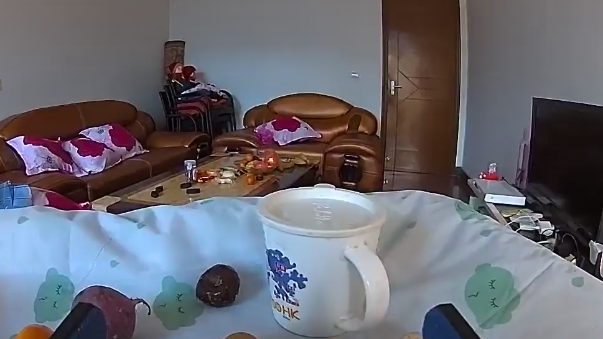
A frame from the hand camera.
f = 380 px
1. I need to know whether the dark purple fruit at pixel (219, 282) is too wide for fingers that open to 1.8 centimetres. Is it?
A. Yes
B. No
A
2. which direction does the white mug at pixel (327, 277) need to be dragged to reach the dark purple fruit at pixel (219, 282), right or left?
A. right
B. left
B
